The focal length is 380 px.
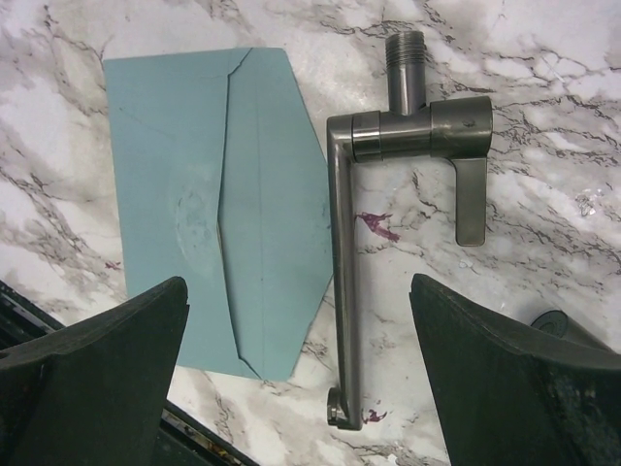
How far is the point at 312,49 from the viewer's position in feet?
0.732

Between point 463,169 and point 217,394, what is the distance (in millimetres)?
235

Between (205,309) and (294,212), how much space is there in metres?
0.094

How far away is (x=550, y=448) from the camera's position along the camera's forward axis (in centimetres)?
6.5

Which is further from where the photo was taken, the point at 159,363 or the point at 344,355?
the point at 344,355

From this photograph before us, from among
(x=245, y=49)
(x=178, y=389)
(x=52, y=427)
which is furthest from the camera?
(x=178, y=389)

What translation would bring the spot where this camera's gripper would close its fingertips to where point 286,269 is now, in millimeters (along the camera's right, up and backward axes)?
(-12, -3, -104)

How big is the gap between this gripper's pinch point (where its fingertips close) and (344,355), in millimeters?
99

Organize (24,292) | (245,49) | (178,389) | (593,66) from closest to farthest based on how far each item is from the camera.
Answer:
(593,66)
(245,49)
(178,389)
(24,292)

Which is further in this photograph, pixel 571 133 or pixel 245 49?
pixel 245 49

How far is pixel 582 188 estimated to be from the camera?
203 mm

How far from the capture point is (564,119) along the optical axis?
19.9 centimetres

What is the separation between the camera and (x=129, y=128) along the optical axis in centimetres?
26.1

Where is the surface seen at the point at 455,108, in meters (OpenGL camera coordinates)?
(0.070, 0.063, -0.187)

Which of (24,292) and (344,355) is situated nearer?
(344,355)

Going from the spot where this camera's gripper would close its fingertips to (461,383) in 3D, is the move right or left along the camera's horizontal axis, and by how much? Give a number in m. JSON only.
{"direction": "right", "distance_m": 0.045}

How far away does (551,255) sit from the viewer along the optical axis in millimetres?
213

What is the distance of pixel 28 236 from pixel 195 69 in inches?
7.80

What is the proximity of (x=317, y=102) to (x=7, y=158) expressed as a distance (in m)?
0.252

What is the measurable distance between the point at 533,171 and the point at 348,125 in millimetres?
105

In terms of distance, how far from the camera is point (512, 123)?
0.673 feet

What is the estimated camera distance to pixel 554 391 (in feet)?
0.198

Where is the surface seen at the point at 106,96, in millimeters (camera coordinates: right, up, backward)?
(-145, 97, -263)

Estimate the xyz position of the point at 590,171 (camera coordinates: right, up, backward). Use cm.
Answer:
(14.8, 3.4, -20.1)

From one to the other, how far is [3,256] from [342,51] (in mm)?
318

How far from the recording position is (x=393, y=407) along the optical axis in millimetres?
255

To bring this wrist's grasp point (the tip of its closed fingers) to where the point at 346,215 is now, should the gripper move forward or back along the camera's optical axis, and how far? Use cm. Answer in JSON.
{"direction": "forward", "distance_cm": 6.4}
